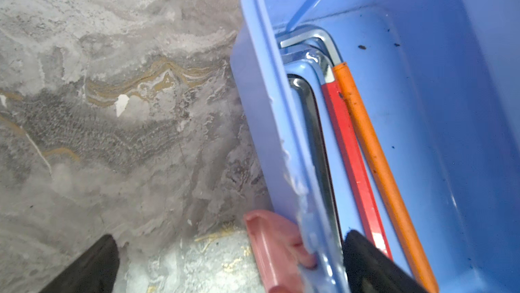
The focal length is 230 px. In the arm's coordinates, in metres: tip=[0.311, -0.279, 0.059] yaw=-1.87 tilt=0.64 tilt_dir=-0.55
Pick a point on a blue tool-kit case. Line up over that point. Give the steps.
Blue tool-kit case: at (479, 165)
Where the gripper would land: (212, 214)
Gap right in the image ≈ 0.175 m
Gap up in the image ≈ 0.027 m
Image right, in the arm's axes = (cos(yaw), sin(yaw)) = (cos(-1.87), sin(-1.87)) = (-0.295, -0.956)
Image up, in the arm's axes = (-sin(yaw), cos(yaw)) = (0.956, -0.295)
Move = gap right × image right + gap up × image up = 0.175 × (-0.295, -0.956) + 0.027 × (0.956, -0.295) = (-0.026, -0.175) m
New position = tip + move = (0.311, -0.279) + (-0.026, -0.175) = (0.285, -0.454) m
Distance to move = √((-0.026)² + (-0.175)²) = 0.177 m
Lined up before moving (within 0.02 m)? 0.177 ≥ 0.02, so no
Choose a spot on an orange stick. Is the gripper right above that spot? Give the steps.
Orange stick: at (419, 265)
Where the gripper would land: (212, 214)
Gap right in the image ≈ 0.142 m
Gap up in the image ≈ -0.037 m
Image right, in the arm's axes = (cos(yaw), sin(yaw)) = (cos(-1.87), sin(-1.87)) = (-0.295, -0.956)
Image up, in the arm's axes = (-sin(yaw), cos(yaw)) = (0.956, -0.295)
Move = gap right × image right + gap up × image up = 0.142 × (-0.295, -0.956) + (-0.037) × (0.956, -0.295) = (-0.077, -0.125) m
New position = tip + move = (0.311, -0.279) + (-0.077, -0.125) = (0.234, -0.404) m
Distance to move = √((-0.077)² + (-0.125)²) = 0.147 m
Lined up (within 0.02 m)? 0.147 ≥ 0.02, so no
